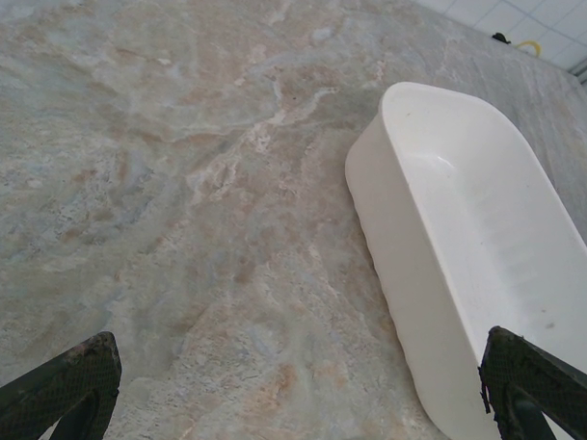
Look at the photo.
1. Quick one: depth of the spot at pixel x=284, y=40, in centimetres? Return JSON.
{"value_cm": 33}
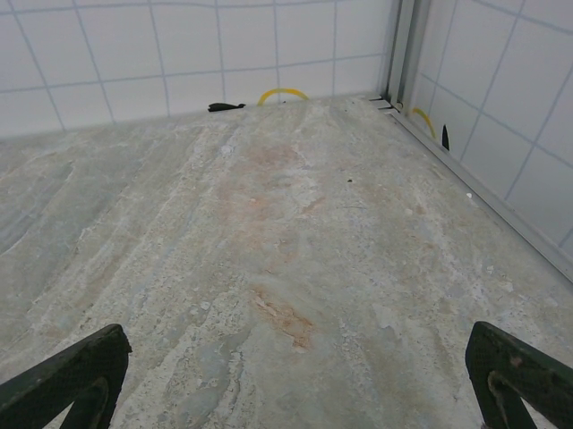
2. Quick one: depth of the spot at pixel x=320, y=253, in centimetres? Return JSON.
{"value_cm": 25}
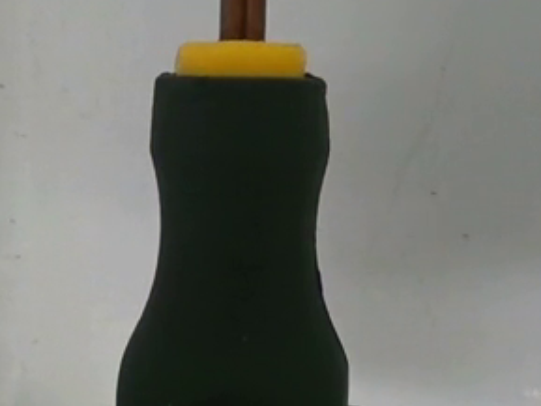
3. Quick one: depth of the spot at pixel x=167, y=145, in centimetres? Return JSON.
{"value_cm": 8}
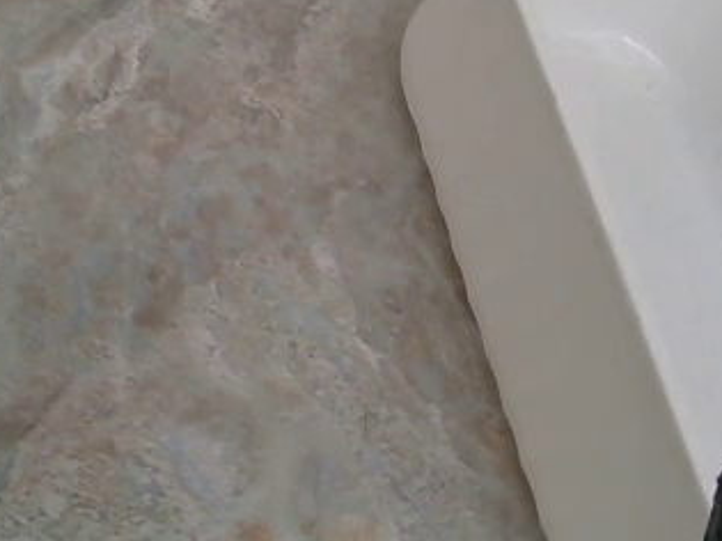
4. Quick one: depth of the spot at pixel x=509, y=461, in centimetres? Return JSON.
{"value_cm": 25}
